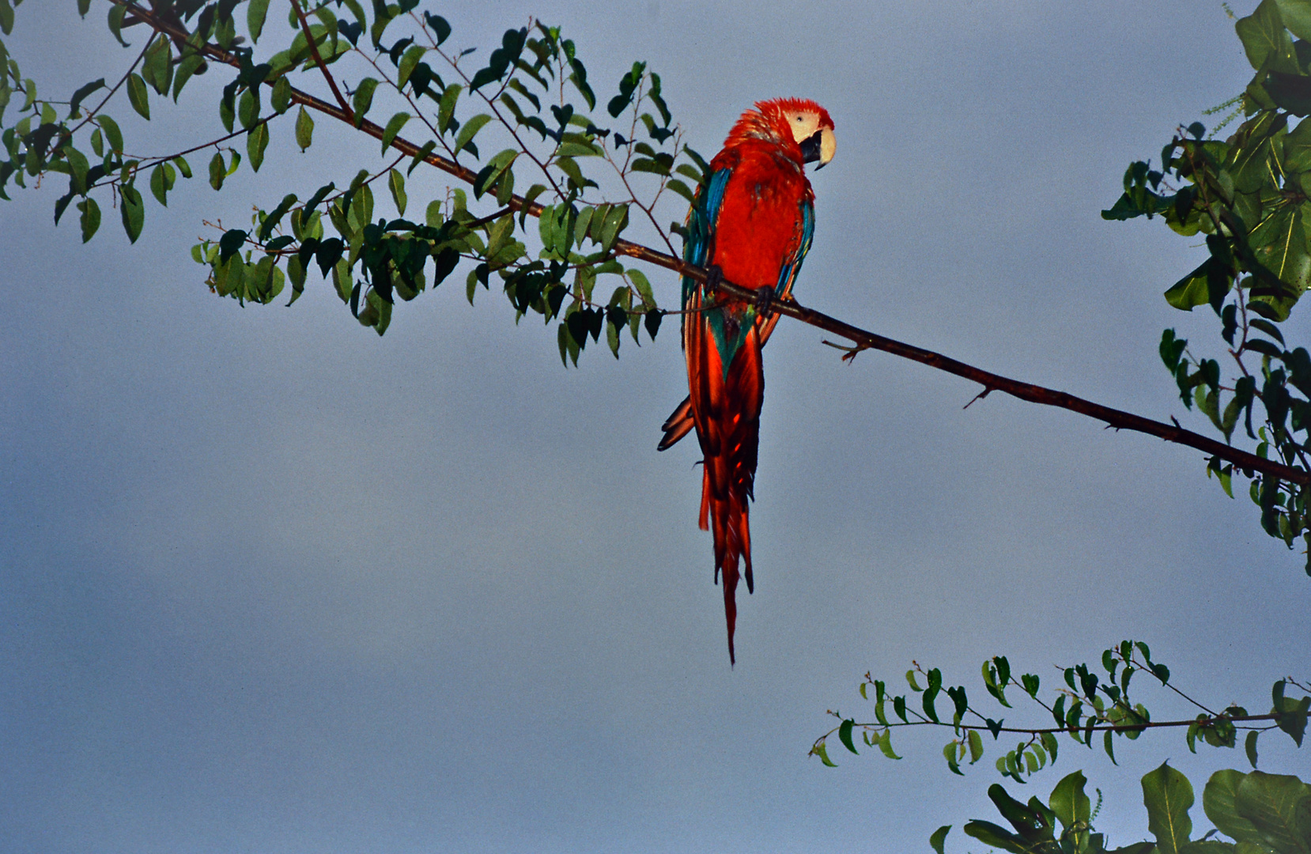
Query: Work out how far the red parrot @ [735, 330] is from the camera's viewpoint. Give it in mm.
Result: ~1444 millimeters
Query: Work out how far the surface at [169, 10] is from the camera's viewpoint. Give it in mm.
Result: ~1063 millimeters
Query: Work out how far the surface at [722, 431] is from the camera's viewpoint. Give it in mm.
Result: ~1369 millimeters
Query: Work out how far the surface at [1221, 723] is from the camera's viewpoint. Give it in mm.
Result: ~1205 millimeters
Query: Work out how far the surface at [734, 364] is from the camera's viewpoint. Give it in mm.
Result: ~1427 millimeters
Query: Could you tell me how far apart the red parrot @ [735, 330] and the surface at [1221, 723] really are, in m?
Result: ~0.764 meters
